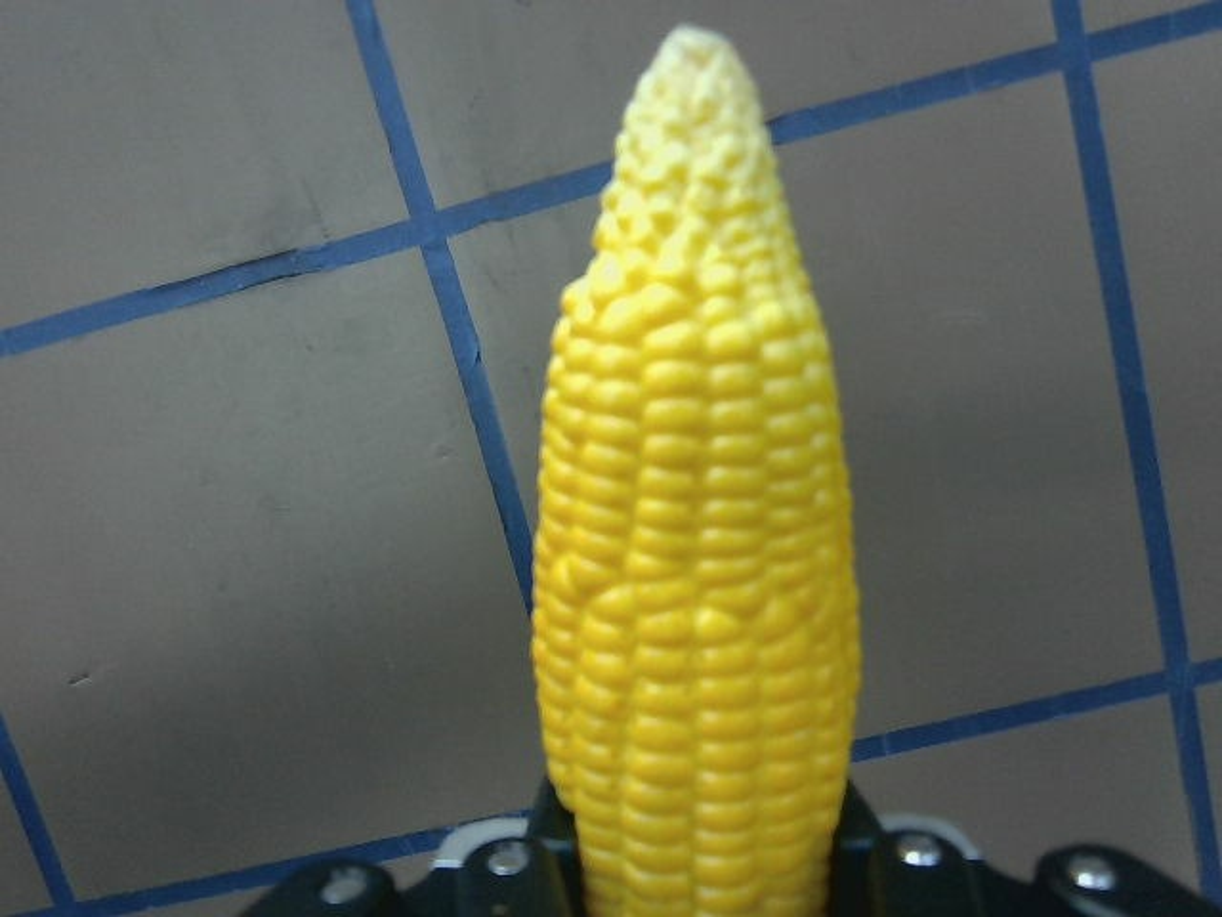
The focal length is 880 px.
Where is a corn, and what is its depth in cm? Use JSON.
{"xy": [694, 648], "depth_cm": 10.6}
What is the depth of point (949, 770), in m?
0.354
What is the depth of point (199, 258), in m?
0.334
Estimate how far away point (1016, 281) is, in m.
0.322
